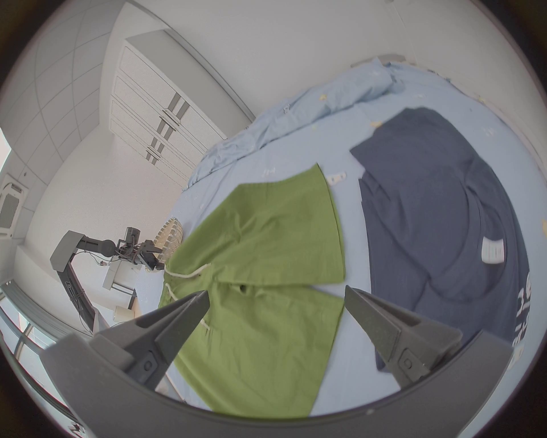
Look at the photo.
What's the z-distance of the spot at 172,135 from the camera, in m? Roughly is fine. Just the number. 1.31
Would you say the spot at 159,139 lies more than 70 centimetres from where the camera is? Yes
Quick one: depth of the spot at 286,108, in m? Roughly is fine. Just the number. 0.56
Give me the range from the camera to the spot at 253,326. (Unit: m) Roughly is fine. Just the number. 0.20
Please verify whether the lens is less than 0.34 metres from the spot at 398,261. Yes
